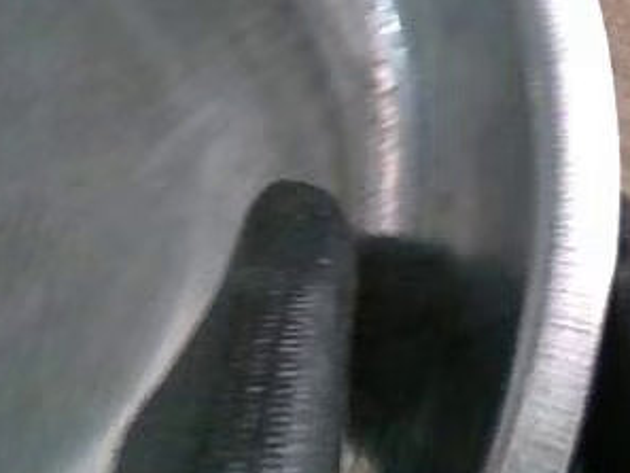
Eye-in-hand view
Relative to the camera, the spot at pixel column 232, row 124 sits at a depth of 124mm.
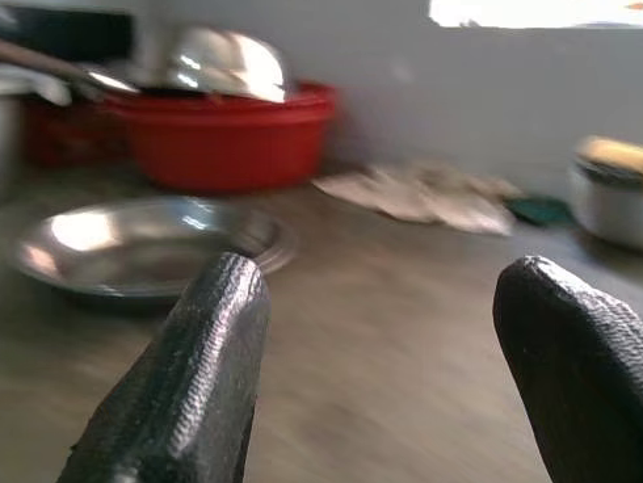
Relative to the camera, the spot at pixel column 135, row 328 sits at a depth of 320mm.
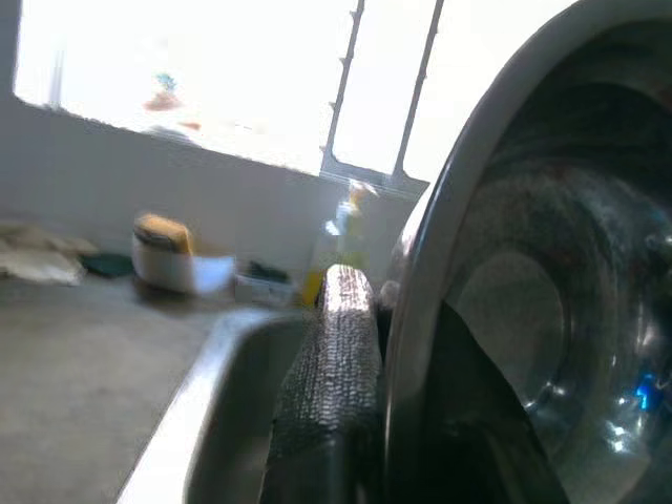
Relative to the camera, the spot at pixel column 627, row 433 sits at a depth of 144mm.
